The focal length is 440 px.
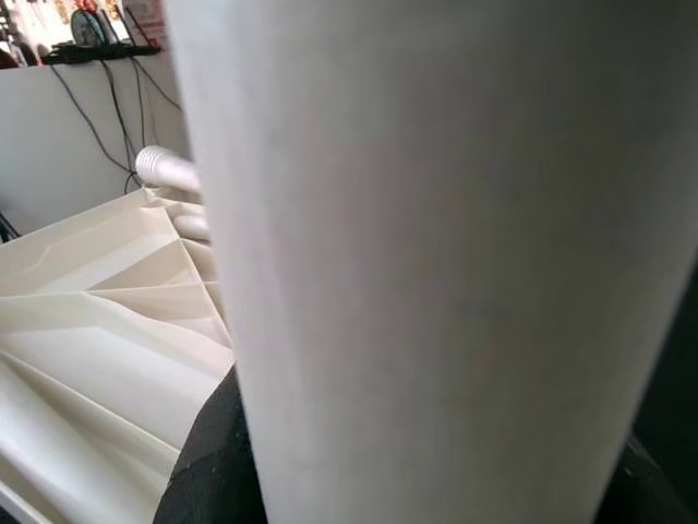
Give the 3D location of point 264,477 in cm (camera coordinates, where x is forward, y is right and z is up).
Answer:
(6.4, -1.2, -3.2)

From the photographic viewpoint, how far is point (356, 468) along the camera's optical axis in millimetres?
58

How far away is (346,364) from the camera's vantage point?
5.3 cm

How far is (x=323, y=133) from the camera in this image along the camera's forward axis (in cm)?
4.6

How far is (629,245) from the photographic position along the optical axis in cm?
4.7

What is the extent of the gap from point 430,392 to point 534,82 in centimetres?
3.5

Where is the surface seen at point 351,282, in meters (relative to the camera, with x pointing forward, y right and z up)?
(0.050, 0.000, -0.003)

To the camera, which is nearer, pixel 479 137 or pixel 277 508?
pixel 479 137

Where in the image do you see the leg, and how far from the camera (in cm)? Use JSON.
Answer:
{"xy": [436, 251], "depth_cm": 4.7}

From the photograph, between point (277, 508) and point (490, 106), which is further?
point (277, 508)

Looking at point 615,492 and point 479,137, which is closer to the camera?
point 479,137

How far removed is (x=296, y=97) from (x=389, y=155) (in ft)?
0.038

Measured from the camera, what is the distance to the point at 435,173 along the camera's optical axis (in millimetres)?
44

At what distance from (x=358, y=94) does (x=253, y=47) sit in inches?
0.48

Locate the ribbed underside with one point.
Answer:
(99,317)

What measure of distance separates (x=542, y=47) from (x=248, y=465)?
6.3 centimetres

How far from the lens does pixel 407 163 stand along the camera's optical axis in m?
0.044

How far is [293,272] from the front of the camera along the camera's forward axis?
2.04 inches

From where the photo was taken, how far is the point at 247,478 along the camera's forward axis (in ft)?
0.205
